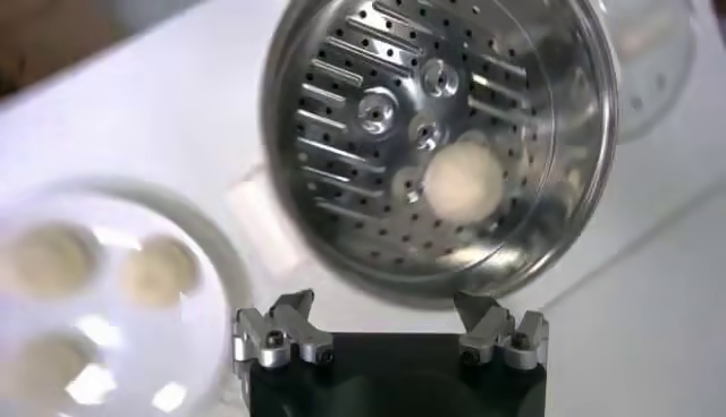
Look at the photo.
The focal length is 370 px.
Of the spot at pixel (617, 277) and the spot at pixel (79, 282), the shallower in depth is the spot at pixel (79, 282).
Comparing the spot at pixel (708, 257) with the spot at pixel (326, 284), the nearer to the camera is the spot at pixel (326, 284).
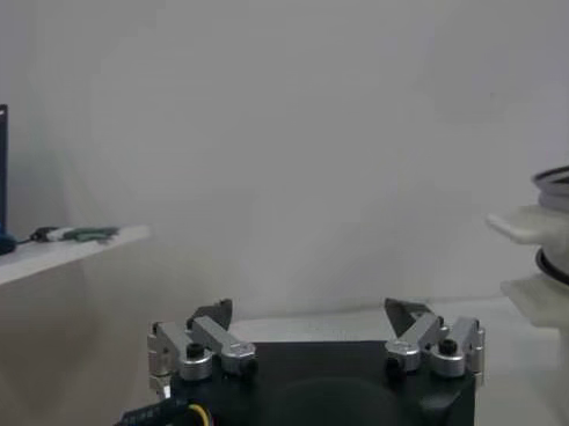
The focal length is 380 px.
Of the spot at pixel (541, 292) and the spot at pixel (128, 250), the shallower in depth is the spot at pixel (541, 292).
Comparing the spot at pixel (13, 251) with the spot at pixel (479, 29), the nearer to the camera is the spot at pixel (13, 251).
